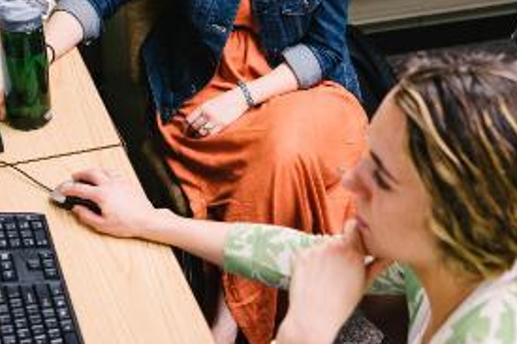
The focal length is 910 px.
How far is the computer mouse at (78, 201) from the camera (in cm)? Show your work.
Opposite edges: (49, 195), (101, 211)
Real span ~ 7.9 cm
Span in pixels = sqrt((101 - 49)**2 + (211 - 195)**2) = 54 px
Distance from the camera = focal length * real span / span in pixels = 910 * 7.9 / 54 = 133.1 cm
